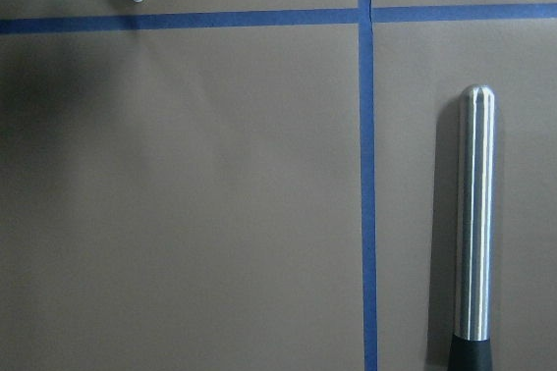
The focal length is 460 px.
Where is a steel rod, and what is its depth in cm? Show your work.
Position in the image: (475, 236)
Edges: (456, 238), (492, 238)
Span in the image = 492 - 456 = 36 px
Actual span ≈ 2.4 cm
Distance = focal length · actual span / span in the image = 460 · 2.4 / 36 = 30.7 cm
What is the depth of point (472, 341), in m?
0.318
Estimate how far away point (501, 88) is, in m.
0.318
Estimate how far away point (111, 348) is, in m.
0.338
